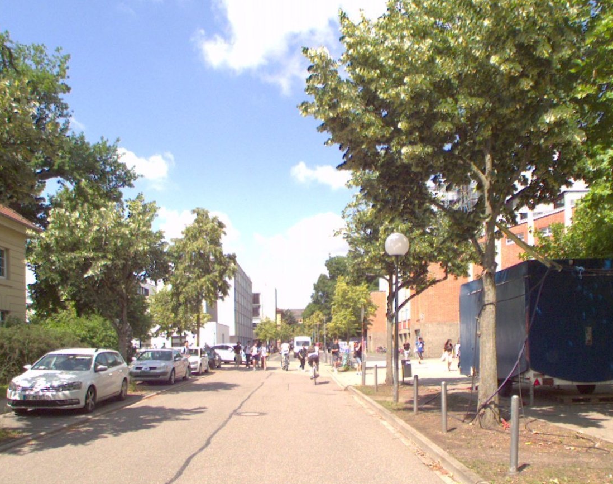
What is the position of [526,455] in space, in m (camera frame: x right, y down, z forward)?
(2.75, 2.62, 6.48)

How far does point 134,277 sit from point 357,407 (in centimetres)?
895

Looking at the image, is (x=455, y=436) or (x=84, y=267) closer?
(x=455, y=436)

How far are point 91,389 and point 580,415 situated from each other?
10.2 meters

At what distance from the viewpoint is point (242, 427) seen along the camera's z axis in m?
9.63

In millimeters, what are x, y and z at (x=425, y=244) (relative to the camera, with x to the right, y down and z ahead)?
(3481, 133, 16342)

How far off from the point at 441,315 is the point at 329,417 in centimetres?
3718

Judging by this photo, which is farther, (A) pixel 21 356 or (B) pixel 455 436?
(A) pixel 21 356

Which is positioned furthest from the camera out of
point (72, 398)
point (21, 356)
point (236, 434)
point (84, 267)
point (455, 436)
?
point (21, 356)

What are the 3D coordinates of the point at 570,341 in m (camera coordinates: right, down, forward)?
(5.44, 2.05, 11.14)

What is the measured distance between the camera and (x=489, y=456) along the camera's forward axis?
21.2 ft

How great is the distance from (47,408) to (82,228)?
667 cm

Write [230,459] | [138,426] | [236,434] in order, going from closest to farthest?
1. [230,459]
2. [236,434]
3. [138,426]

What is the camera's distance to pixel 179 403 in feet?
46.4

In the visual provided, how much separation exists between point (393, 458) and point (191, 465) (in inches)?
105

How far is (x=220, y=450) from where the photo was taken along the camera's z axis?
24.6 feet

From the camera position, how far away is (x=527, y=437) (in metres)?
7.47

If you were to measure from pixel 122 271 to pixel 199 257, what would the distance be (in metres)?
14.1

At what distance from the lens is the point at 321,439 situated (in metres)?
8.44

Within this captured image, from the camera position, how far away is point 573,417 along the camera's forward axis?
9043 millimetres

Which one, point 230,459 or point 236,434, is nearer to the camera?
point 230,459

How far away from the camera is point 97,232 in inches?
653

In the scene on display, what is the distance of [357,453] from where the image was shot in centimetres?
722
